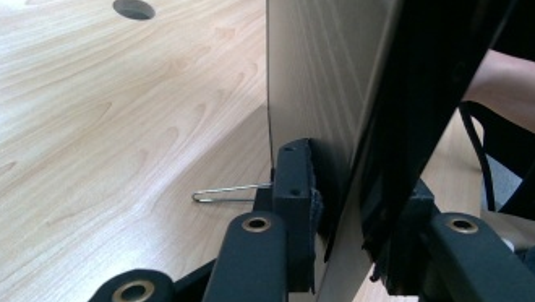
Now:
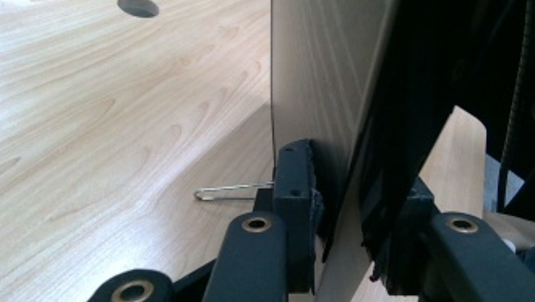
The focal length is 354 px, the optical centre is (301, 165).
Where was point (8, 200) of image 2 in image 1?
[5, 205]
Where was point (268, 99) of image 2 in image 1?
[265, 101]
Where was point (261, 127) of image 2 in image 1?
[258, 128]
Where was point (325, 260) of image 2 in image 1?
[326, 260]
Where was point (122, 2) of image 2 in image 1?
[117, 5]
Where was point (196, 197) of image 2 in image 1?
[194, 199]
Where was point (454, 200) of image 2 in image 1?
[453, 199]
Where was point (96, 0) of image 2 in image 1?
[91, 3]
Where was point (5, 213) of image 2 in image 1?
[1, 218]
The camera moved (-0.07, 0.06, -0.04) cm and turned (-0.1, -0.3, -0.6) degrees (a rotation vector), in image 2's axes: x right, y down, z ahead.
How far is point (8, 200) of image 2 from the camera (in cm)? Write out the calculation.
Same point in image 1: (5, 205)
Lens distortion: small
Without the rotation = (5, 205) rotated by (0.1, 0.3, 0.6) degrees = (8, 201)
Shift in y = 201 - 200 = 1 px, too small to triangulate
Estimated depth ≈ 24.9 cm
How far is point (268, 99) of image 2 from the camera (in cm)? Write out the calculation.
Same point in image 1: (265, 101)
Lens distortion: small
Without the rotation = (265, 101) rotated by (0.1, 0.3, 0.6) degrees = (268, 100)
Shift in y = 100 - 99 = 1 px, too small to triangulate
Estimated depth ≈ 42.9 cm
